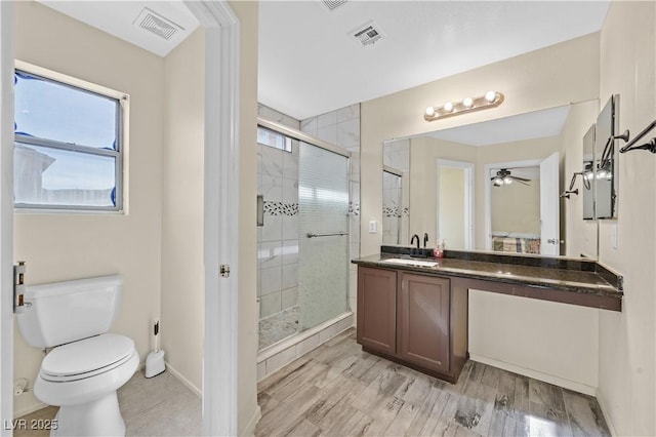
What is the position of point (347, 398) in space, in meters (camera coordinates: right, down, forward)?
(0.13, 1.15, 1.76)

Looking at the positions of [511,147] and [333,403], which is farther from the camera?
[511,147]

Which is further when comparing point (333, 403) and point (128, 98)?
point (128, 98)

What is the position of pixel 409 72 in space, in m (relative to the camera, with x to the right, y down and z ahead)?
(0.67, -1.21, 2.28)

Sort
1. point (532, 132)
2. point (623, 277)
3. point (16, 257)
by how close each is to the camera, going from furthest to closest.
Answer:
point (532, 132)
point (16, 257)
point (623, 277)

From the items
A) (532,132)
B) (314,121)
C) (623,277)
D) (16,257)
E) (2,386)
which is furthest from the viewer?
(314,121)

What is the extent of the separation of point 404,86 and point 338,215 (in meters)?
1.36

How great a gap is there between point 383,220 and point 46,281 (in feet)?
8.33

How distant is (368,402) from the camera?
1723 mm

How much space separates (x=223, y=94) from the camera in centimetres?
132

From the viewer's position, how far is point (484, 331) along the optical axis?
221 centimetres

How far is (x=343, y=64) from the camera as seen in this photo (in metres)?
2.18

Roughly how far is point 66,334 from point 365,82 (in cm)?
284

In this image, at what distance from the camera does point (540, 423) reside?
5.11 feet

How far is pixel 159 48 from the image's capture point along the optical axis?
2131 millimetres

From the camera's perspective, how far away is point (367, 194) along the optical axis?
2.81 m

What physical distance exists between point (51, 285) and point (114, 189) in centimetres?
76

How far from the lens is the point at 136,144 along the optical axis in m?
2.12

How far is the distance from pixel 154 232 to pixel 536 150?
9.81ft

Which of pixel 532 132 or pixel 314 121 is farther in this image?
pixel 314 121

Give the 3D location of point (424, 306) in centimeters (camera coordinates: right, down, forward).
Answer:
(70, 64, 200)

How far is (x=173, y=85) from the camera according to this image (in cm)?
213

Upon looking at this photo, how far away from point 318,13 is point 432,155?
1433 millimetres
